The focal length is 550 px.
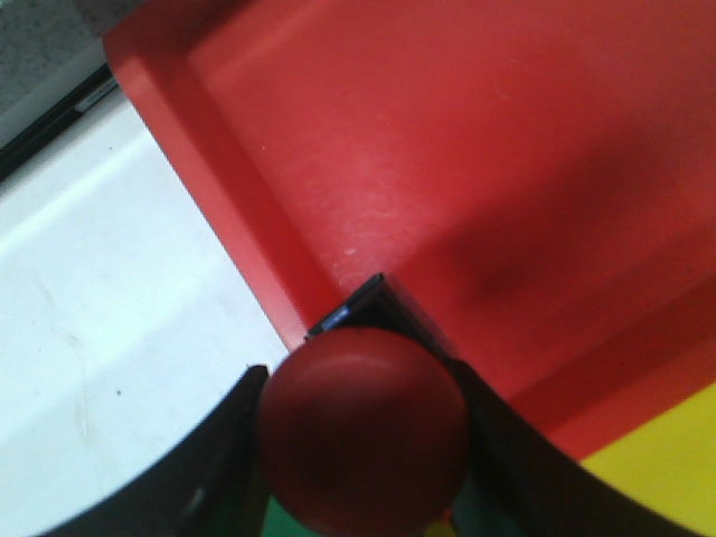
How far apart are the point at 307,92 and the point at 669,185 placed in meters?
0.158

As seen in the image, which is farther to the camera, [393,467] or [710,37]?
[710,37]

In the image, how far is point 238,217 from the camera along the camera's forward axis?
8.88 inches

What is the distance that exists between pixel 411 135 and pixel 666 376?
0.447 ft

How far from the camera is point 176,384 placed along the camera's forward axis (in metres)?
0.264

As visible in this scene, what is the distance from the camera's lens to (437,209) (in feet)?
0.791

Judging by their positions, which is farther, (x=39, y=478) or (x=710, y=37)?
(x=39, y=478)

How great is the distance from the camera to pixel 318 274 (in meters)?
0.243

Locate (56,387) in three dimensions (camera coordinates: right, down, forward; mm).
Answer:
(-147, 65, 275)

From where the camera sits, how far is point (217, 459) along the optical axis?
0.255ft

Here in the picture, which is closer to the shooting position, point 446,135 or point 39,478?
point 446,135

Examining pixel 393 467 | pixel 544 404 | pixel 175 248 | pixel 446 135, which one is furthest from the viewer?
pixel 175 248

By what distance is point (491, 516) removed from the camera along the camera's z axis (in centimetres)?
7.9

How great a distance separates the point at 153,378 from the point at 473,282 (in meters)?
0.158

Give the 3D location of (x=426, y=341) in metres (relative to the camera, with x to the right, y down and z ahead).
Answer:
(0.019, 0.022, 0.143)

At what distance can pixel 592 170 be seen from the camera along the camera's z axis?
0.230 metres

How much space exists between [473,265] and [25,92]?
0.193 m

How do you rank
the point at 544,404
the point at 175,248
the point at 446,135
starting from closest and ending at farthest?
1. the point at 544,404
2. the point at 446,135
3. the point at 175,248

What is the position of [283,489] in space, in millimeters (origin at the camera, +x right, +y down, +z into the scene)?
(-12, 39, 91)

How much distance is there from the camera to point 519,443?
0.266 feet

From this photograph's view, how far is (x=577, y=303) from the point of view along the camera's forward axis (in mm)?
230

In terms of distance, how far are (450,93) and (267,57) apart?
8.5 centimetres

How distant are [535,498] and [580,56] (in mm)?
212
